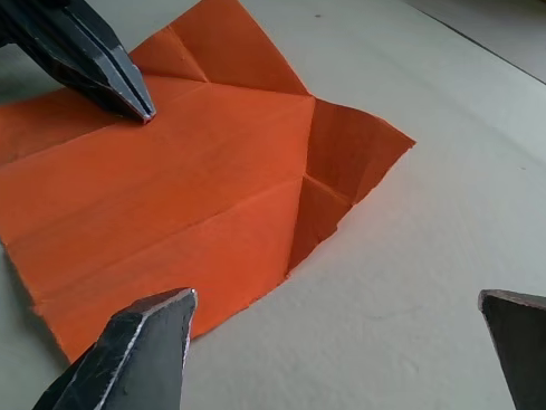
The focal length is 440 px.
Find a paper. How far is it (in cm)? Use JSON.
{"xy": [112, 210], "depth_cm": 17.3}
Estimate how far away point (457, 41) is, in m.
0.259
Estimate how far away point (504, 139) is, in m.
0.212
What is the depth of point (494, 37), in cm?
26.5
